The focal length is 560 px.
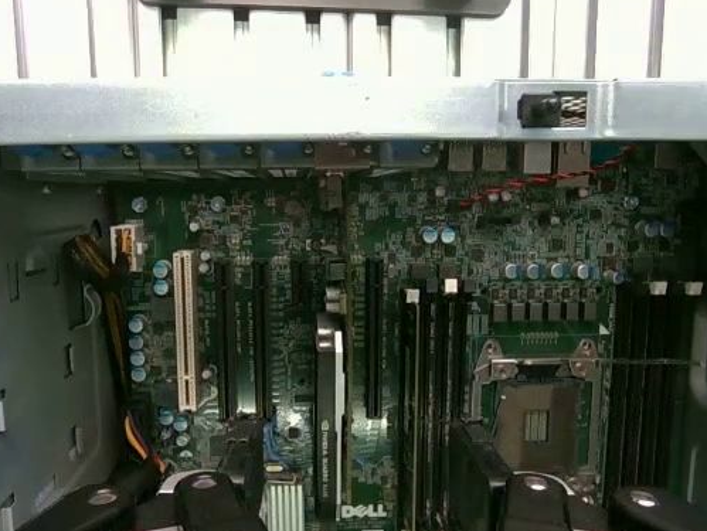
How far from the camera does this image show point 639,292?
308 millimetres

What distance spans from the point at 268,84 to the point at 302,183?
0.500 ft

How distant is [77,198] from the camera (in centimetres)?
24.9

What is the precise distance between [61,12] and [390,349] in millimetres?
259

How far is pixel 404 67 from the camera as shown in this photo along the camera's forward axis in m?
0.316

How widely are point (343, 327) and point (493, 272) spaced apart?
0.109m

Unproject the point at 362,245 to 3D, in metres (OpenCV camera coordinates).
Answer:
(0.004, -0.011, 0.305)

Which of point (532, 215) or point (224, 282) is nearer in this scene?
point (224, 282)

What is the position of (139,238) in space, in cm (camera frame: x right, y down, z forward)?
(-11.1, -1.4, 28.2)

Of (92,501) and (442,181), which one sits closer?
(92,501)

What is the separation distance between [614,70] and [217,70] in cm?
22.7

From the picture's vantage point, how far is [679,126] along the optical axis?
0.161 meters

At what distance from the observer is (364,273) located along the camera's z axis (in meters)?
0.305

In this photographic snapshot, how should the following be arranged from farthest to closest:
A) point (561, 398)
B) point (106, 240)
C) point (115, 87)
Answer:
point (561, 398) > point (106, 240) > point (115, 87)

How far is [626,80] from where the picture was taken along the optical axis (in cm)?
15.8

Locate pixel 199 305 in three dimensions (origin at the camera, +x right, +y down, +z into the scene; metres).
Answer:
(-0.084, 0.022, 0.300)

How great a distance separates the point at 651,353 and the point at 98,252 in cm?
29.9

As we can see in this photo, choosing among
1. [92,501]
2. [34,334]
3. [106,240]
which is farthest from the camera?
[106,240]

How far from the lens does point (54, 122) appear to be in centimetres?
14.2

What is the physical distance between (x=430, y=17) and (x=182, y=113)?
215 millimetres

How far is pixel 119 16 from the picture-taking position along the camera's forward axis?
0.297m

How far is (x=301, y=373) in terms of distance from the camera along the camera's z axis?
12.23 inches
